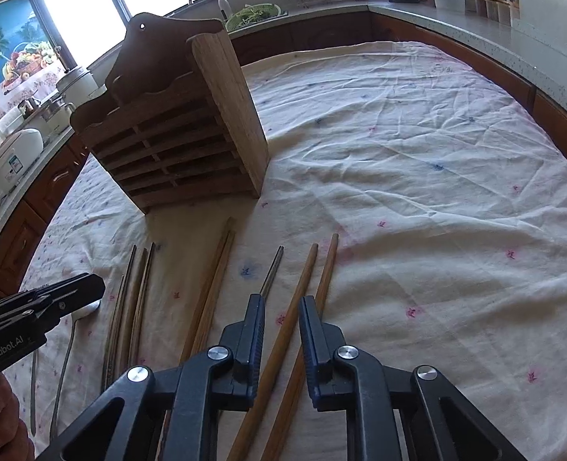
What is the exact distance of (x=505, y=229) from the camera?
13.2 cm

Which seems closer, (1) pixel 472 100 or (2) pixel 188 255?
(2) pixel 188 255

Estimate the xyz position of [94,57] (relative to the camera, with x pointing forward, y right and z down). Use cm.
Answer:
(137.7, -153.5, -142.7)

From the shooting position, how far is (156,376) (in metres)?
0.068

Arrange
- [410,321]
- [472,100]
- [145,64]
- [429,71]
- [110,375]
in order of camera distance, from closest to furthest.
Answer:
[410,321] → [110,375] → [145,64] → [472,100] → [429,71]

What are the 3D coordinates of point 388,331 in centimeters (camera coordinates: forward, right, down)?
(12.6, 5.6, 5.4)

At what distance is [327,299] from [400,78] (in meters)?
0.324

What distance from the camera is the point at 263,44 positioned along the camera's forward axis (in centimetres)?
94.2

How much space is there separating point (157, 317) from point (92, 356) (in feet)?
0.268

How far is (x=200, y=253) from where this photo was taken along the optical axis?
19.9 centimetres

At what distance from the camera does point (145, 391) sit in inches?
2.27

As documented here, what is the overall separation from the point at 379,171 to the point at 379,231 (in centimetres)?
6.0

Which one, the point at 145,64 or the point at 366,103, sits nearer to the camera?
the point at 145,64

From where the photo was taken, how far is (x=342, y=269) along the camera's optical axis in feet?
0.516

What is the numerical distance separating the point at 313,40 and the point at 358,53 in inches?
29.43

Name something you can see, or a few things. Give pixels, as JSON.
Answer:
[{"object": "wooden chopstick", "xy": [295, 305]}]

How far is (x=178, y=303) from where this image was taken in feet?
0.573

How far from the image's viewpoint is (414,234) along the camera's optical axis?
0.511ft
